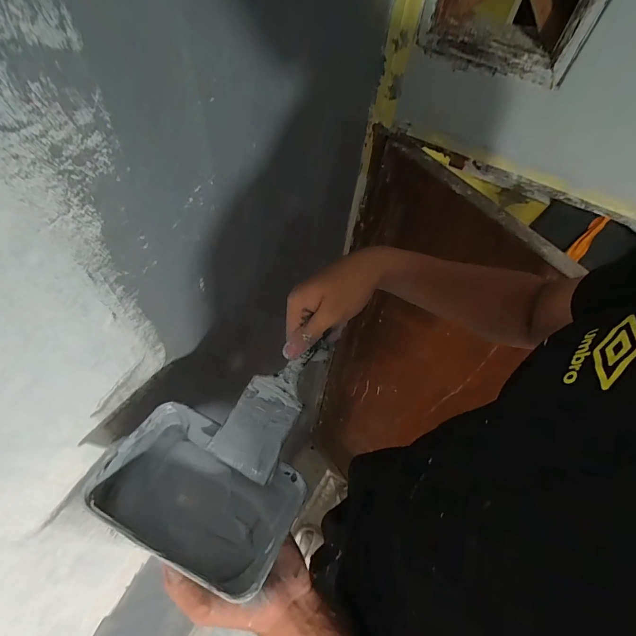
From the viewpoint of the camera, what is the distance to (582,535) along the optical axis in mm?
362

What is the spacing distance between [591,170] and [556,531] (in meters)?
0.57

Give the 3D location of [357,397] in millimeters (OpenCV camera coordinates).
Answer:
(147, 295, 1358)

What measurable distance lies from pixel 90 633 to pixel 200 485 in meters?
0.48

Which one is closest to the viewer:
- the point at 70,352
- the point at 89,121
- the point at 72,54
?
the point at 72,54

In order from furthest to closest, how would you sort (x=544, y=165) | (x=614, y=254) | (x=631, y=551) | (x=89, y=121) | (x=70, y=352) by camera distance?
(x=614, y=254), (x=544, y=165), (x=631, y=551), (x=70, y=352), (x=89, y=121)

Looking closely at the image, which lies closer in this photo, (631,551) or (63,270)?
(63,270)

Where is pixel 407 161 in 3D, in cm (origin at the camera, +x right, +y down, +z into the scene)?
(15.3, -26.8, 62.6)

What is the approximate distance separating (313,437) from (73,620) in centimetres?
175.1

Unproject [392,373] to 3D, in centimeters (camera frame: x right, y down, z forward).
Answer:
(21.1, 15.7, 103.7)

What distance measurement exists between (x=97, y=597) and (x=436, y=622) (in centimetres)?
51.0

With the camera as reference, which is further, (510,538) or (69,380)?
(510,538)

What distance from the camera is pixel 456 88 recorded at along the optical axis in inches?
21.11

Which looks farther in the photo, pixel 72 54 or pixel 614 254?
pixel 614 254

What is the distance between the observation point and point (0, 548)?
12.65 inches

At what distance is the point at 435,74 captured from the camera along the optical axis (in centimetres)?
53.7

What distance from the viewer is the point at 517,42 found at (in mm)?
484

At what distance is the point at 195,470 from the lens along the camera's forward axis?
36.9 cm

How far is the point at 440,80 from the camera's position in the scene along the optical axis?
0.54 metres

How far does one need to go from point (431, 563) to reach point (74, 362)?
39.8cm

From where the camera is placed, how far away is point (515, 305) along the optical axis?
392 mm

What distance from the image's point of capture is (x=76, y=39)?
0.19 meters

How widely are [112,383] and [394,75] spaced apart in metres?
0.59
